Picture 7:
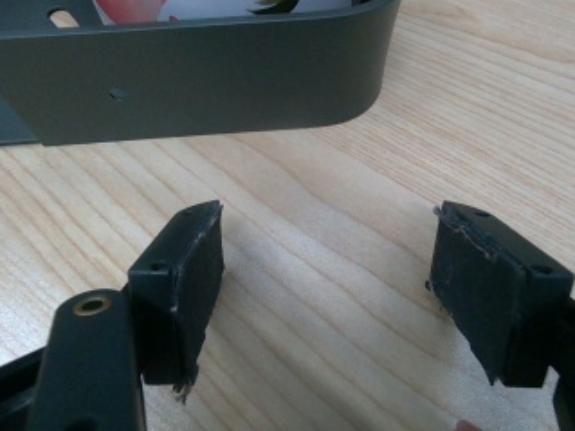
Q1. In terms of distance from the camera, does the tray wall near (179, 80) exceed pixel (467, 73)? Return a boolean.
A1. False

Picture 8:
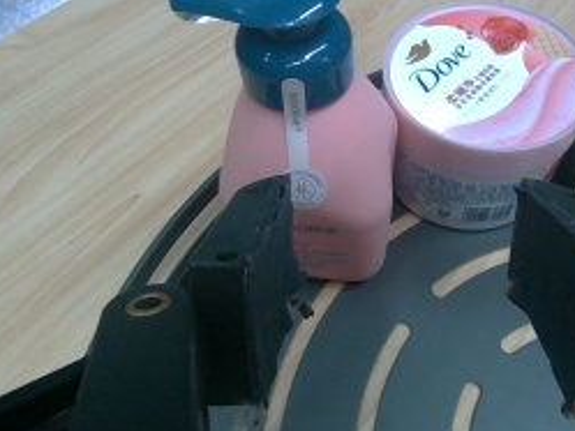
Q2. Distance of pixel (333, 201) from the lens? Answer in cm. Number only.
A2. 18.3

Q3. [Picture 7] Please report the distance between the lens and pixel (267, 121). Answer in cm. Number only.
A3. 13.1

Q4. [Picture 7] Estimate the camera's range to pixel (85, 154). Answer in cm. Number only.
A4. 13.0

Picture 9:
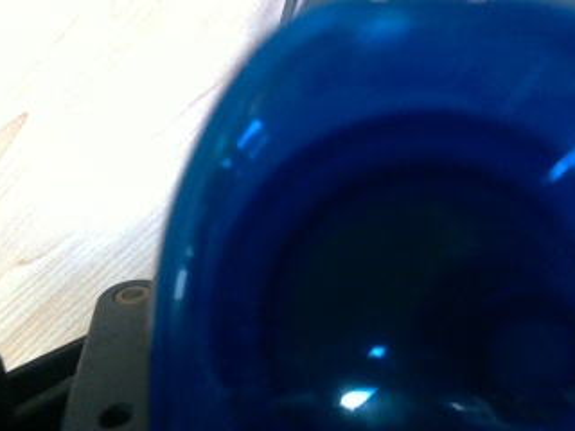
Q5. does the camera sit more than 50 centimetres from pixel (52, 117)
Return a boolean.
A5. False

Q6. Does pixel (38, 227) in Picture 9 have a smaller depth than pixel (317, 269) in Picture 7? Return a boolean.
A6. False

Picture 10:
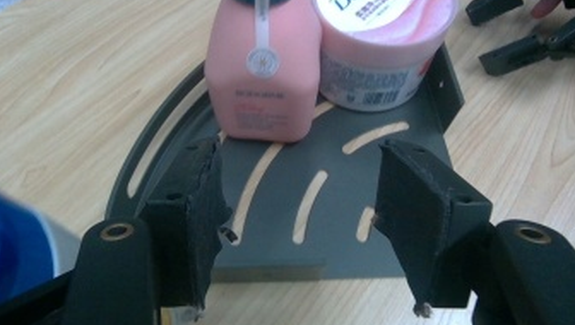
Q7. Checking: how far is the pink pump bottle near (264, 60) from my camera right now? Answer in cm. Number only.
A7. 19.9

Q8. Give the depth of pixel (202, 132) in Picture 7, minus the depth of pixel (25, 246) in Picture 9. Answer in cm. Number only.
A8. -6.3

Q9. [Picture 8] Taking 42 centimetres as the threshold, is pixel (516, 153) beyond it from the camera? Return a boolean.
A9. False

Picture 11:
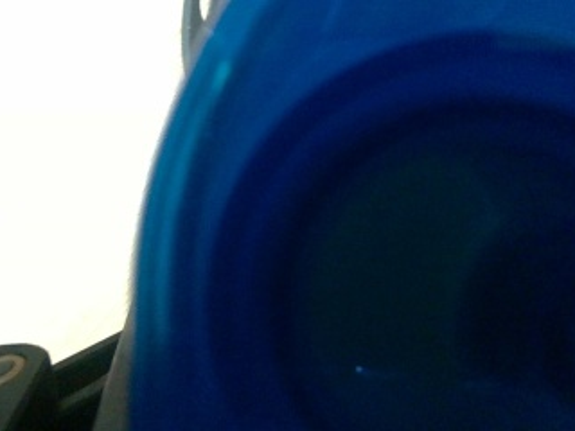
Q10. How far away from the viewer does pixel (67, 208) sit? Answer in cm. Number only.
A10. 19.5

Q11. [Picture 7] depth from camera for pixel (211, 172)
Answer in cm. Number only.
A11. 12.6

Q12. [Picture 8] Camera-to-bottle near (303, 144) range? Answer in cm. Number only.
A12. 16.9

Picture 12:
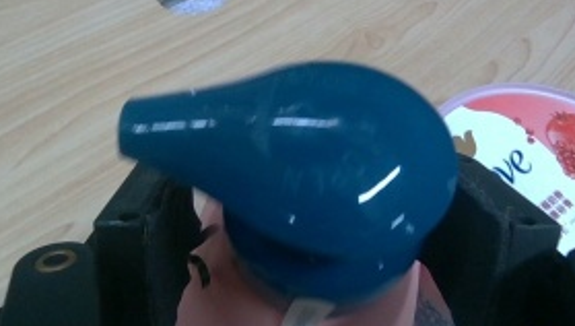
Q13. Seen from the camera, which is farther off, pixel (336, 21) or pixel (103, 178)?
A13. pixel (336, 21)

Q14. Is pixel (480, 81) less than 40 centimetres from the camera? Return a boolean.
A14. True

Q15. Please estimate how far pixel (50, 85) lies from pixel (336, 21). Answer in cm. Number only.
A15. 17.8

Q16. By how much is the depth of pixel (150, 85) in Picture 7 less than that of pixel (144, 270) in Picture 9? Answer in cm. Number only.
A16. 7.8

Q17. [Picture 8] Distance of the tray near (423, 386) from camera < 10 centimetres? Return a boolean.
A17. False

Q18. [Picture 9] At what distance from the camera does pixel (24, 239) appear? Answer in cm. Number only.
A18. 19.6

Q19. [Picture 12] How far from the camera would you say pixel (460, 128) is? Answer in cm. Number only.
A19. 16.3

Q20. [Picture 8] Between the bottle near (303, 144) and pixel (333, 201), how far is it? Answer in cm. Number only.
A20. 2.6

